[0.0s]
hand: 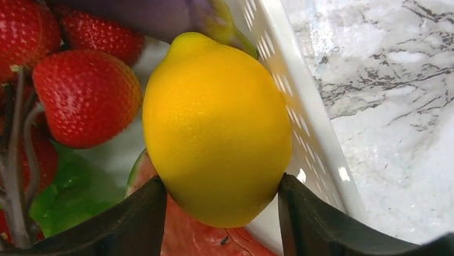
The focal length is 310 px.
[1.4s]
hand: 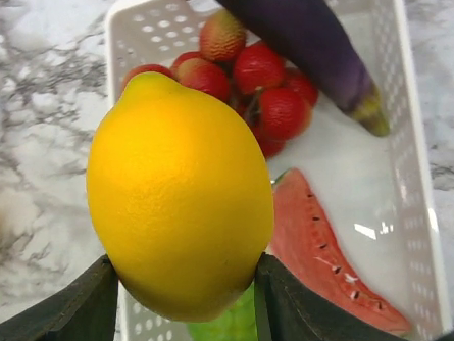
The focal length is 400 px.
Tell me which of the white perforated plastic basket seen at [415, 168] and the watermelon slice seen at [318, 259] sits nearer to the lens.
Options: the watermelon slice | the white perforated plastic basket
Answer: the white perforated plastic basket
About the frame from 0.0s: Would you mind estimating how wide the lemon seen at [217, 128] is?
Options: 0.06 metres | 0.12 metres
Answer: 0.06 metres
